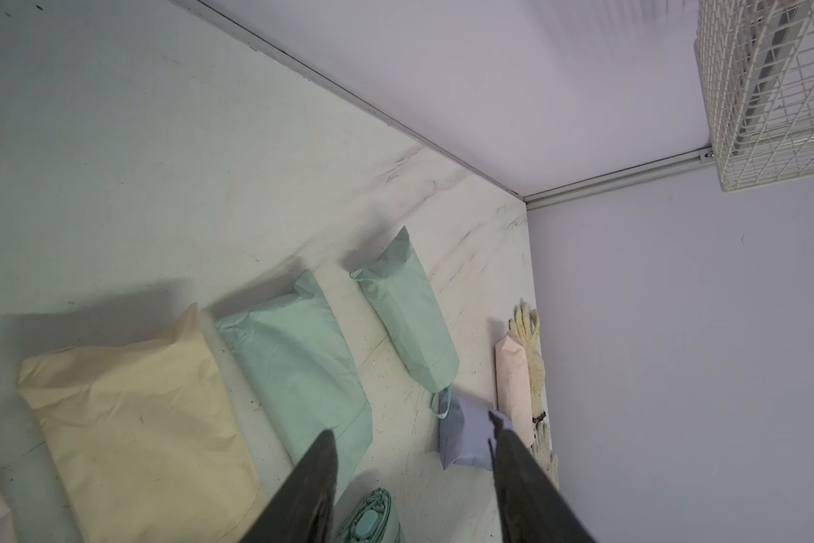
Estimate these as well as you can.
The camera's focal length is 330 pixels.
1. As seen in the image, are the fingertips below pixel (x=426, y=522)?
No.
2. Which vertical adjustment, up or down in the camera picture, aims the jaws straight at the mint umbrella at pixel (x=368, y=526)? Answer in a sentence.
To face the mint umbrella at pixel (x=368, y=526) head-on, the arm should shift in its camera frame down.
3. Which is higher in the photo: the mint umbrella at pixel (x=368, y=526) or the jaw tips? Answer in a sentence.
The jaw tips are higher in the photo.
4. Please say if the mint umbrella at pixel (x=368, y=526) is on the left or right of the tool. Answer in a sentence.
Relative to the end effector, the mint umbrella at pixel (x=368, y=526) falls on the left.
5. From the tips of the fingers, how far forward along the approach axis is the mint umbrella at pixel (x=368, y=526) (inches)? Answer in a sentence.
In the gripper's forward direction, the gap from the tips to the mint umbrella at pixel (x=368, y=526) measures 4.1 inches.
